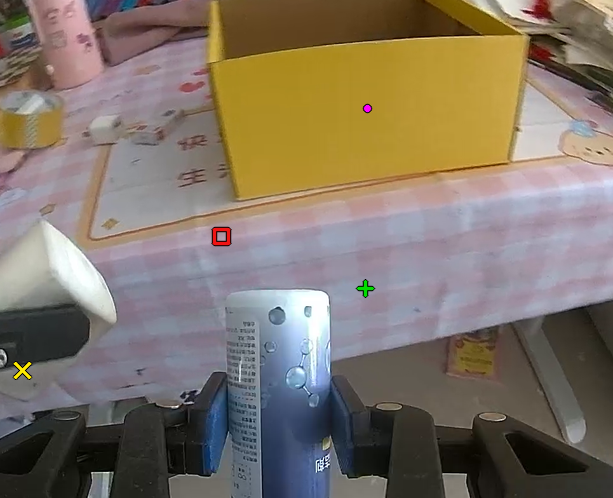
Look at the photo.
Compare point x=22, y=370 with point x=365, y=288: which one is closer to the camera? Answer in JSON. {"value": "point x=22, y=370"}
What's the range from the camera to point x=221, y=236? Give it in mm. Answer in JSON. {"value_mm": 337}
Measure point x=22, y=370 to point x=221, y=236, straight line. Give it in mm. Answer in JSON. {"value_mm": 222}
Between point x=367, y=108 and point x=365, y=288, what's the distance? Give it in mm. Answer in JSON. {"value_mm": 143}
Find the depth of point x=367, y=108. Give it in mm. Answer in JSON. {"value_mm": 325}
